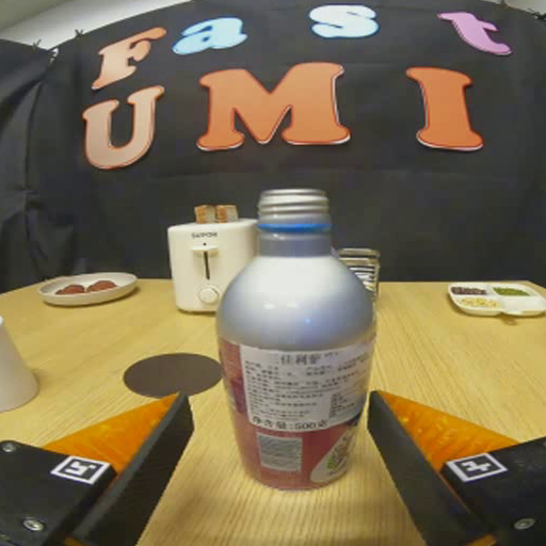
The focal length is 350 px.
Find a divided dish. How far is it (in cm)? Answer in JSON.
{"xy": [497, 300], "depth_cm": 51.3}
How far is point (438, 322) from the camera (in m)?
0.475
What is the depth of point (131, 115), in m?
0.906
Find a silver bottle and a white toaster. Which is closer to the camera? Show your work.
Silver bottle: pixel (294, 352), depth ≈ 13.4 cm
White toaster: pixel (208, 263), depth ≈ 54.1 cm
Depths: 13.4 < 54.1
Closer to the camera: silver bottle
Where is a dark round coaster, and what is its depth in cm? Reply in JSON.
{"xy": [173, 374], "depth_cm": 34.1}
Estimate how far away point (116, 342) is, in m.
0.430
